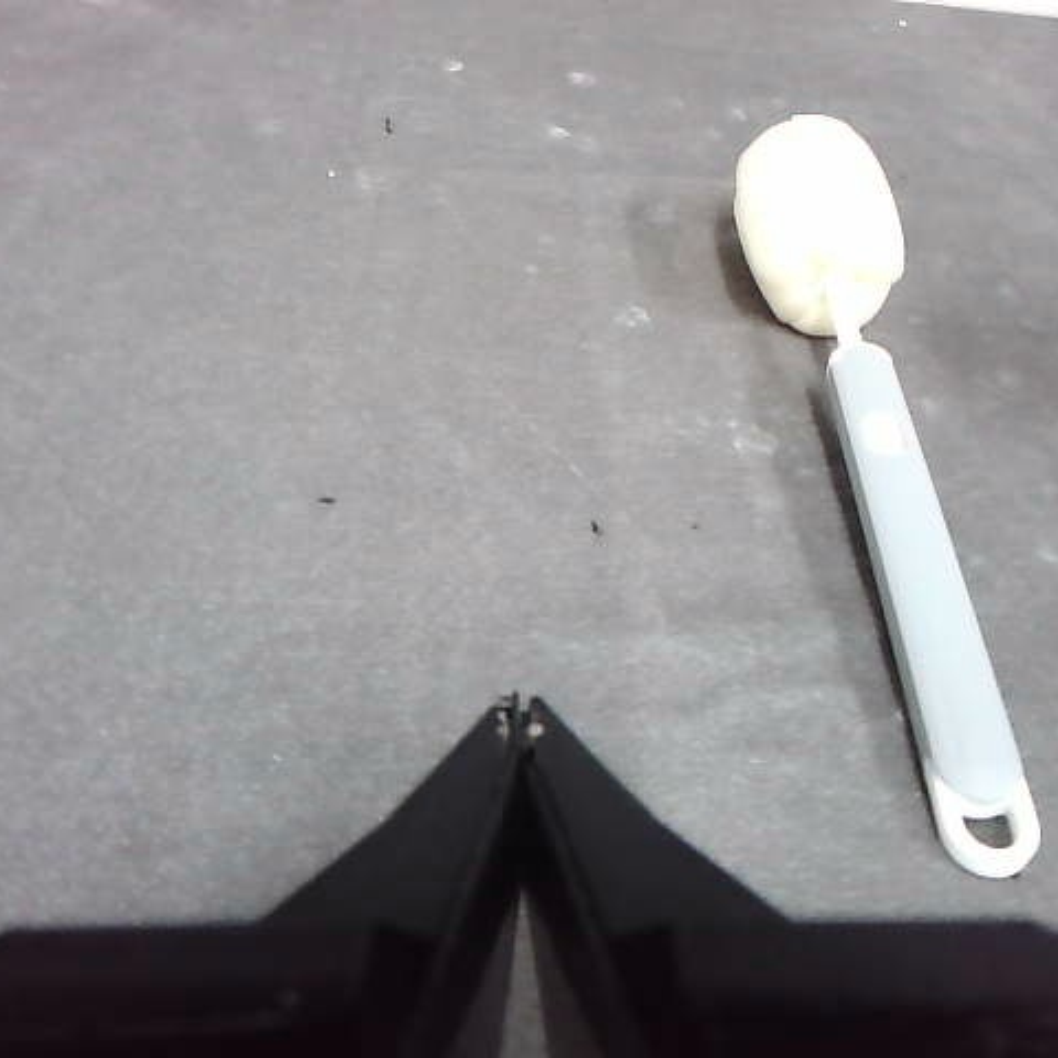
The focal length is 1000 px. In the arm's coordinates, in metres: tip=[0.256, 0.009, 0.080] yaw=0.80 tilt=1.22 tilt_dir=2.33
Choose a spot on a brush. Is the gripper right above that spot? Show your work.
Brush: at (913, 552)
Going straight down, the gripper lands at: (474, 977)
Error right in the image ≈ 0.103 m
Error up in the image ≈ 0.099 m
Image right, in the arm's axes = (cos(yaw), sin(yaw)) = (cos(0.80), sin(0.80)) = (0.697, 0.717)
Image up, in the arm's axes = (-sin(yaw), cos(yaw)) = (-0.717, 0.697)
Move = error right * image right + error up * image up = 0.103 * (0.697, 0.717) + 0.099 * (-0.717, 0.697) = (0.001, 0.143) m
Goal = tip + move = (0.256, 0.009) + (0.001, 0.143) = (0.257, 0.152) m
Length of the move = sqrt(0.001^2 + 0.143^2) = 0.143 m
Lined up (within 0.02 m)? 0.143 >= 0.02, so no
